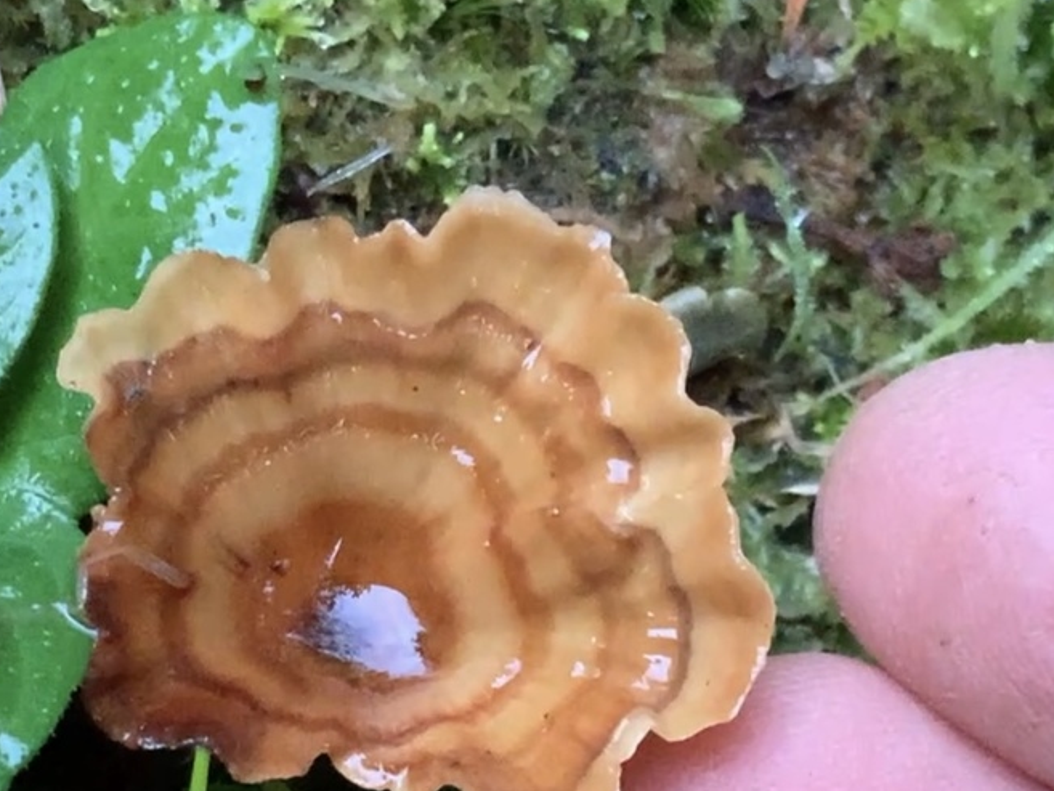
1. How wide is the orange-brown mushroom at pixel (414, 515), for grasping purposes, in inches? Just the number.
1.4
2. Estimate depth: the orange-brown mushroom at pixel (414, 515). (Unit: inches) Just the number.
5.7
